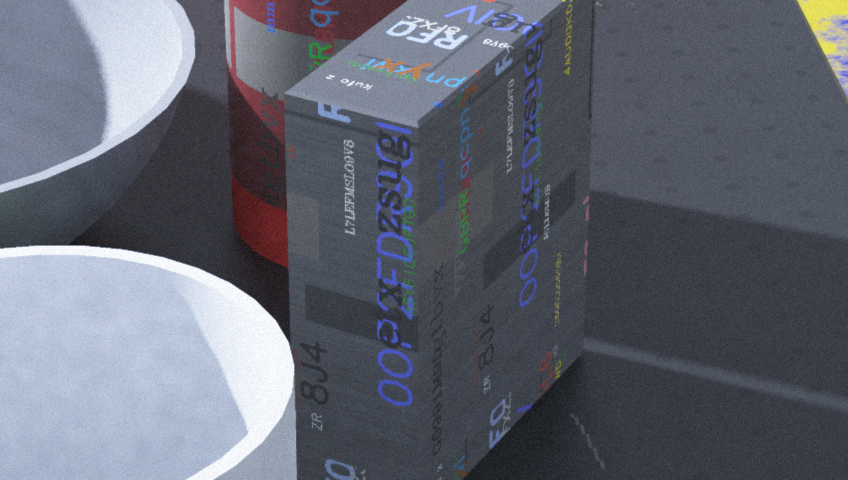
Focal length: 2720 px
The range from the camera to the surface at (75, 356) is 48.4 centimetres.
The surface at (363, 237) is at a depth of 51.4 centimetres.
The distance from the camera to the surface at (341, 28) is 59.4 centimetres.
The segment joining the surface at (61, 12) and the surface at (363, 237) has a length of 18.5 centimetres.
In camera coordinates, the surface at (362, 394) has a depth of 53.2 centimetres.
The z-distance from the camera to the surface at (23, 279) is 47.6 centimetres.
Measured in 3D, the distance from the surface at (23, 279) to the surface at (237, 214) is 16.8 centimetres.
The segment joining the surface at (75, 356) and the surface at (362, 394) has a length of 7.0 centimetres.
